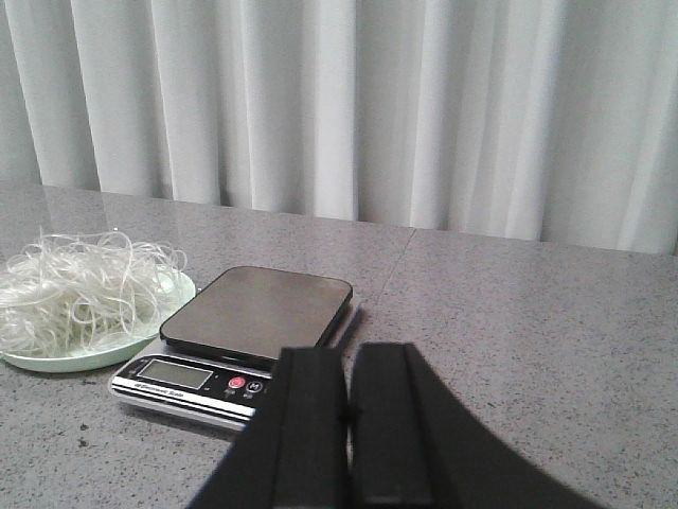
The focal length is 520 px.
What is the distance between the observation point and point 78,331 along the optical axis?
467 mm

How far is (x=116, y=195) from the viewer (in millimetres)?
892

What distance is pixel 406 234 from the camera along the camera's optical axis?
0.74 meters

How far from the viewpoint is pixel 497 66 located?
2.240ft

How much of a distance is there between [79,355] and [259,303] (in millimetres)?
158

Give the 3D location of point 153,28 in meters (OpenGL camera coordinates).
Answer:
(-0.268, 0.314, -0.773)

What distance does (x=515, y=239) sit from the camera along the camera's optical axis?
2.390 ft

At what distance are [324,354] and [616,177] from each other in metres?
0.70

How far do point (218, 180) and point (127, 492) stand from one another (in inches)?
24.07

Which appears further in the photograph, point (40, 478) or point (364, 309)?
point (364, 309)

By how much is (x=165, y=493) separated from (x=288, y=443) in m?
0.31

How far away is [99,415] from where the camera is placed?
40.0 centimetres

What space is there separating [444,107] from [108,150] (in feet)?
1.86

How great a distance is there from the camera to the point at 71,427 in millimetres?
387

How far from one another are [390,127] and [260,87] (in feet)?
0.66

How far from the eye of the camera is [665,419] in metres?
0.40

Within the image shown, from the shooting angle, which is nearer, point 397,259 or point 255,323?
point 255,323

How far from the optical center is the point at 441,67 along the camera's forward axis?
0.68 meters

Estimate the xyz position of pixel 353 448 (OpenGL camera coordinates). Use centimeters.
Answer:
(0.3, -3.1, -8.0)

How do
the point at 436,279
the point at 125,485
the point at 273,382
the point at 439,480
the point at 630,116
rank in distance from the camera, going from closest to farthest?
the point at 439,480
the point at 273,382
the point at 125,485
the point at 436,279
the point at 630,116

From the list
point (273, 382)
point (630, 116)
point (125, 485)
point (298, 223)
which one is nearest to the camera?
point (273, 382)

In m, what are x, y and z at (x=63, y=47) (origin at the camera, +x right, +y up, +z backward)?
(-0.453, 0.324, -0.875)

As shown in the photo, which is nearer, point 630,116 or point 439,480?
point 439,480
